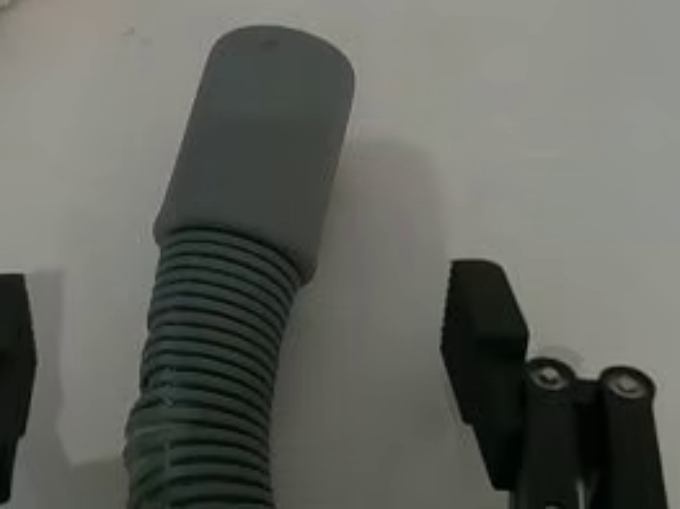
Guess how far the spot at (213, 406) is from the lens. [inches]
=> 6.0
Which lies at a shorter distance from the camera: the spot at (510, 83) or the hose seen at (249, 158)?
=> hose seen at (249, 158)
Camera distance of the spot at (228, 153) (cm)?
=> 15.3
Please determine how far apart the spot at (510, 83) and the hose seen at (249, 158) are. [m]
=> 0.065
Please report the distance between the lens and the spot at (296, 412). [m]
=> 0.170
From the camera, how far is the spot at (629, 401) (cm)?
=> 15.5
